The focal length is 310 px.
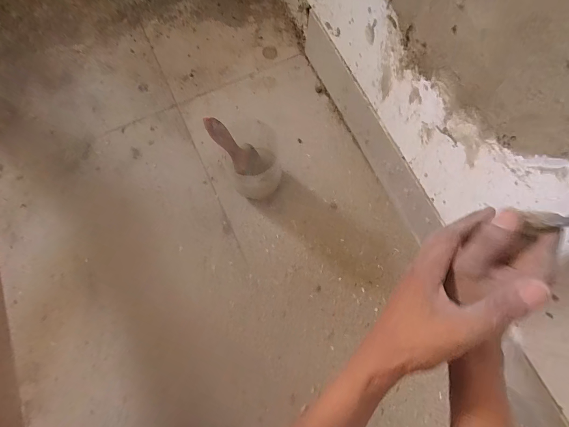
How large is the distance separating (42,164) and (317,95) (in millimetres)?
507

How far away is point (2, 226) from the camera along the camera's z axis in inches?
20.64

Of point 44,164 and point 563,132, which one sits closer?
point 563,132

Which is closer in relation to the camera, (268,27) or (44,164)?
(44,164)

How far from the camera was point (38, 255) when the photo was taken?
52.7cm

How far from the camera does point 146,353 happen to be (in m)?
0.49

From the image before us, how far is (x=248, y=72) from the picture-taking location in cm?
60.3

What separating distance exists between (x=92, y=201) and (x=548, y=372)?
27.35 inches

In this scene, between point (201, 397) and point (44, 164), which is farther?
point (44, 164)

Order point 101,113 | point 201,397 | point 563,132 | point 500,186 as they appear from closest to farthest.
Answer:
point 563,132 → point 500,186 → point 201,397 → point 101,113

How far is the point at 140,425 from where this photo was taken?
454mm

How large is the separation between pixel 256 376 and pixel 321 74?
0.53m

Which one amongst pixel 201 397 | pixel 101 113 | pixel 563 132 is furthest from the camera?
pixel 101 113

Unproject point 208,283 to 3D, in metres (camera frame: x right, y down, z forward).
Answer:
(-0.123, 0.113, 0.508)

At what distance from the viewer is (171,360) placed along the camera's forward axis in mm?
485

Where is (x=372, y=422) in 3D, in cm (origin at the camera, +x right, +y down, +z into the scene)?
(13.0, 30.9, 46.5)

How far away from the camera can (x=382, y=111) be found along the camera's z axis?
45.3 centimetres

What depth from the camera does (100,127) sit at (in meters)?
0.56

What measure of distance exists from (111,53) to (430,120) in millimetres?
602

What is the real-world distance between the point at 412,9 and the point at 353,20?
121mm

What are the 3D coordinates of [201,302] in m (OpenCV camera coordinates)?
(-0.133, 0.143, 0.502)

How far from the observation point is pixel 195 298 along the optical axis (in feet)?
1.66

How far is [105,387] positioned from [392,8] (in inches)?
24.85
